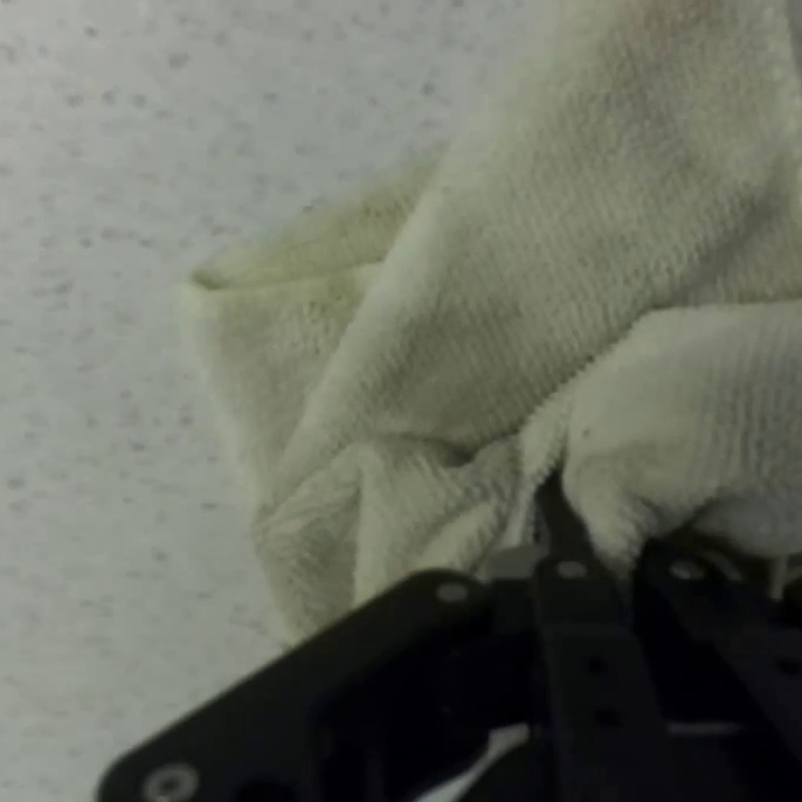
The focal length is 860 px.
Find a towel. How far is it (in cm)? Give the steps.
Location: (560, 308)
Endpoints: (503, 81), (637, 554)
Size in the image = sqrt((637 - 503)^2 + (554 - 81)^2) = 492 px
Physical size: about 8.6 cm
Distance = focal length * physical size / size in the image = 860 * 8.6 / 492 = 15.0 cm
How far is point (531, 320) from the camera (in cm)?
16.4
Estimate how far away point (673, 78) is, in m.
0.15
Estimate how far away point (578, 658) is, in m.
0.10
